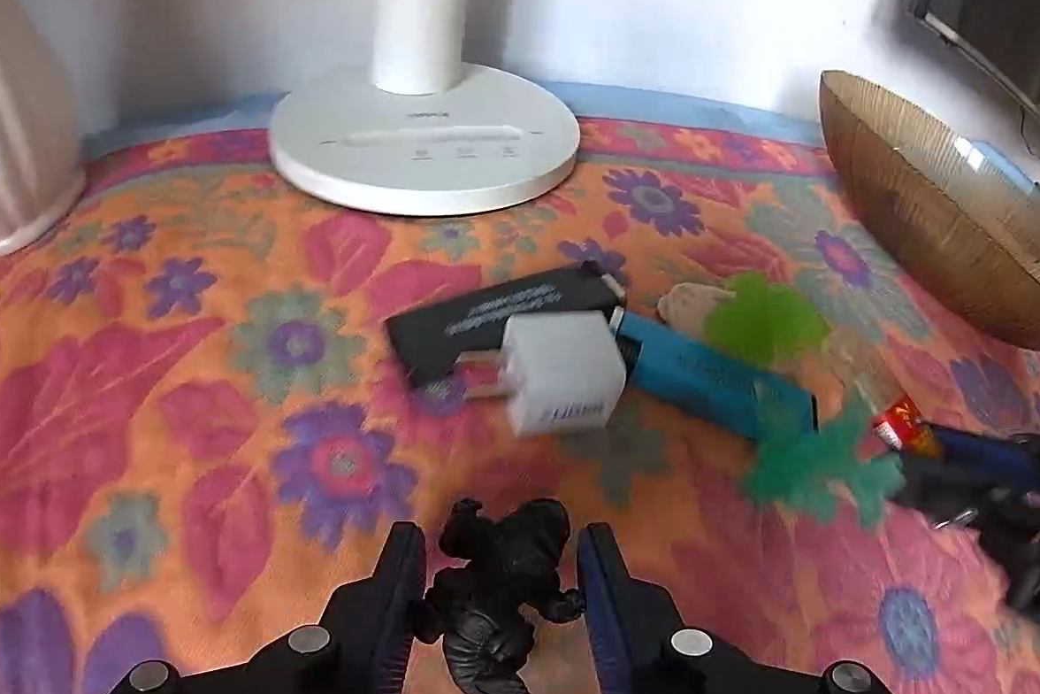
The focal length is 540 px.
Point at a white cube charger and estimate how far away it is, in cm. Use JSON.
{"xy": [564, 372], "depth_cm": 14.3}
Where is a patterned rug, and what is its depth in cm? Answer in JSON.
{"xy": [132, 440], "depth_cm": 13.7}
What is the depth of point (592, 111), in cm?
29.8
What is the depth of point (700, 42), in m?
0.35
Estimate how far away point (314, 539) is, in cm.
13.1
